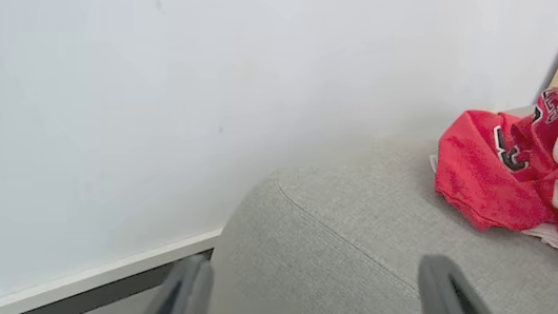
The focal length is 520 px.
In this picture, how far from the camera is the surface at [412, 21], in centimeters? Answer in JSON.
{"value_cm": 96.8}
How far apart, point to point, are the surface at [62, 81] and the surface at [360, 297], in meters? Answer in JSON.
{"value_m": 0.385}
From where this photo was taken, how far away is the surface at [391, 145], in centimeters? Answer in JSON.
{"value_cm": 58.6}
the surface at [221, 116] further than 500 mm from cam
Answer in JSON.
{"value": true}
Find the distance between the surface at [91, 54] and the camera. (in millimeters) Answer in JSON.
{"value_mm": 577}
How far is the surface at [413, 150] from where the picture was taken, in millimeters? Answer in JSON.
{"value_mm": 585}
